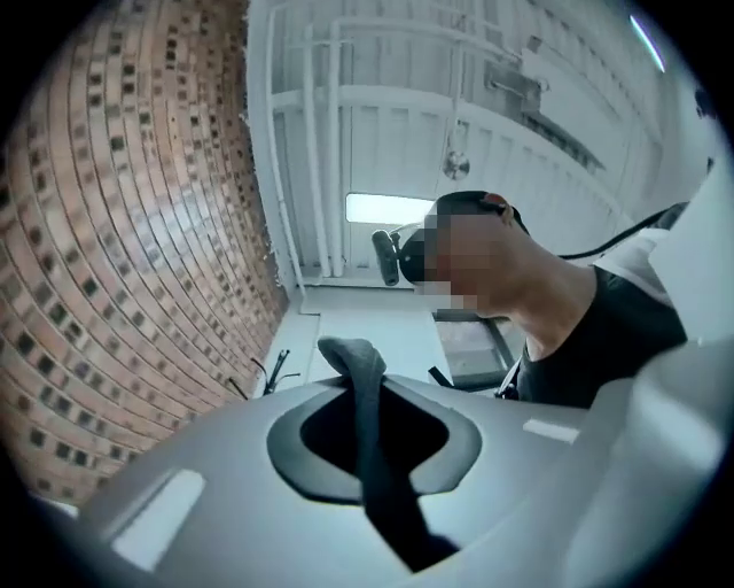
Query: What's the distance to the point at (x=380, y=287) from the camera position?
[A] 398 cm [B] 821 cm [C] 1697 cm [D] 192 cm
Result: [D] 192 cm
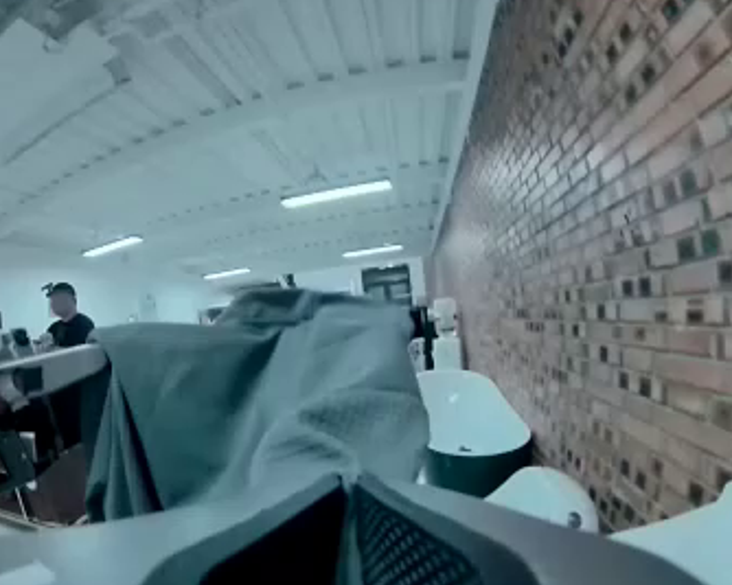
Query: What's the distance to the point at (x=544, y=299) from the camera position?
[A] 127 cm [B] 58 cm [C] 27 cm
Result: [A] 127 cm
